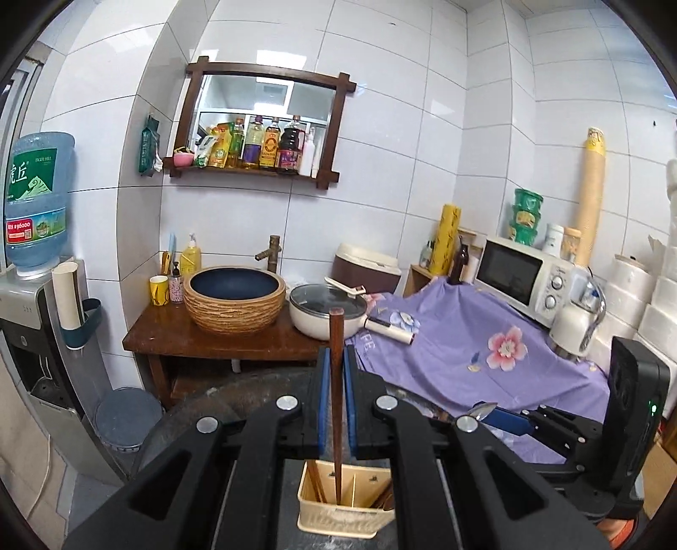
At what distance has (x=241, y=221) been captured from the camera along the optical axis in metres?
1.08

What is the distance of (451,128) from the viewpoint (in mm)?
1189

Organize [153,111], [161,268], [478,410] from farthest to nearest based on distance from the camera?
1. [161,268]
2. [153,111]
3. [478,410]

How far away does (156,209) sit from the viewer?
883 millimetres

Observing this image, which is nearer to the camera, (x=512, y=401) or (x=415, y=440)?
(x=415, y=440)

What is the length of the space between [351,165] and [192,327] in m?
0.98

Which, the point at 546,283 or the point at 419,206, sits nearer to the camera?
the point at 546,283

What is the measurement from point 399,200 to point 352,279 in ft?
1.73

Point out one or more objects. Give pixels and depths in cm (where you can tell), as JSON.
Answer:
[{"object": "wooden stand", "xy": [220, 343], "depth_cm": 77.7}, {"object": "water dispenser", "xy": [30, 296]}, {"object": "purple floral cloth", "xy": [466, 356], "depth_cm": 87.1}, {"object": "microwave", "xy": [521, 275], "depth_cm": 83.8}, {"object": "cream divided utensil holder", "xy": [339, 520]}, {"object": "basin", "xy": [235, 298]}]

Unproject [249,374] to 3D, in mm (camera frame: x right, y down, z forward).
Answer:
(-250, 249, 671)

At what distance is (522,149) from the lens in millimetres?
940

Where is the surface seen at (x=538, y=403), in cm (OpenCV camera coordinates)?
(61.5, 35.9, 55.6)

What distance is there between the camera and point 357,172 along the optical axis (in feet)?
3.78

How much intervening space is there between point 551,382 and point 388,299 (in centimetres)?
71.8

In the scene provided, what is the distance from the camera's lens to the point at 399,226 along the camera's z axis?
131.7 centimetres

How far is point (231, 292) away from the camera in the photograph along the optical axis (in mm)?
1016

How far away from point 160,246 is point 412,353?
1.17 meters

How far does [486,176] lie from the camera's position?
1092 millimetres
